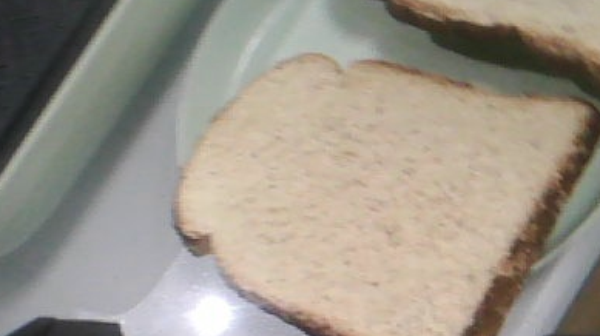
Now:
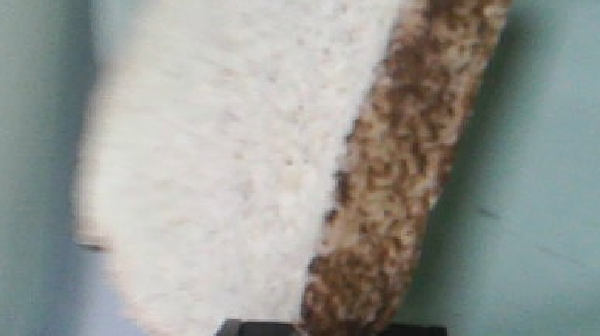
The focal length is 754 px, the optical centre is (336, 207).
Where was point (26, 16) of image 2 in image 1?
[133, 14]
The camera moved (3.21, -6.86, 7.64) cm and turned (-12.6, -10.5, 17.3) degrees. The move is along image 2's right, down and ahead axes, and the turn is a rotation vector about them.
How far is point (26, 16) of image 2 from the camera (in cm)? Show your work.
Same point in image 1: (133, 14)
Lens distortion: small
Without the rotation = (133, 14) rotated by (12.6, 10.5, -17.3) degrees = (190, -109)
Disparity in x = 190 - 26 = 164 px
Pixels from centre = 190 - 336 = -146 px
Depth = (focal length * move right - pixels from centre * move ahead) / disparity = (754 * 3.21 - (-146) * 7.64) / 164 = (2420.34 - (-1115.44)) / 164 = 3535.78 / 164 = 21.6 cm
